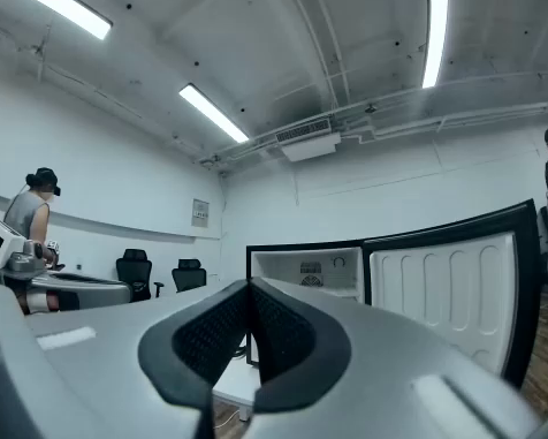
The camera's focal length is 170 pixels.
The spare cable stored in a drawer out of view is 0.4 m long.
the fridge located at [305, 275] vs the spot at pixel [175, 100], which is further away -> spot at pixel [175, 100]
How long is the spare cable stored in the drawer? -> The spare cable is 0.4 m long.
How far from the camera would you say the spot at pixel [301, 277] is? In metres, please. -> 0.79
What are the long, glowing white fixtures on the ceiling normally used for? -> They are used to light up the room.
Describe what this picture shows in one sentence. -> A wide-angle view over a gripper shows a white-walled room with an open refrigerator-like appliance, two black chairs and a person wearing a headset at the left.
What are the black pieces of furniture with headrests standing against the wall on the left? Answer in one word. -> Chairs
